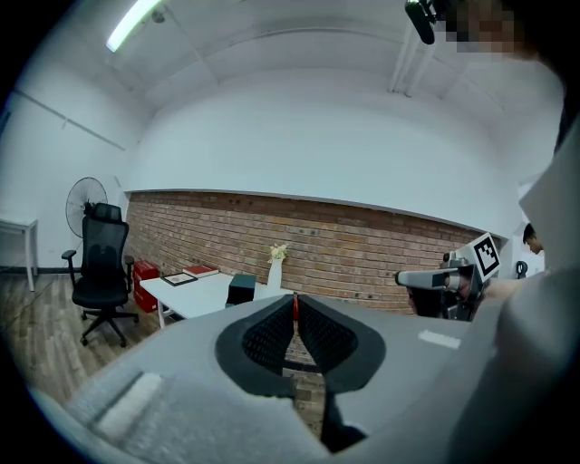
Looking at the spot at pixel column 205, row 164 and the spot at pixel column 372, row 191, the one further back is the spot at pixel column 205, row 164.
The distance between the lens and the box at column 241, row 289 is 72.5 centimeters.
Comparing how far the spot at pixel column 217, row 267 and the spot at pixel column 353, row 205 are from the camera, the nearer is the spot at pixel column 353, row 205.
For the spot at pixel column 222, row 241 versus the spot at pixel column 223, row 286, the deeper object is the spot at pixel column 222, row 241.
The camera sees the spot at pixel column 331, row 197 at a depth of 86.6 centimeters.
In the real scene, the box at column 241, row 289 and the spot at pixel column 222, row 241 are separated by 54.7 centimeters, point to point.
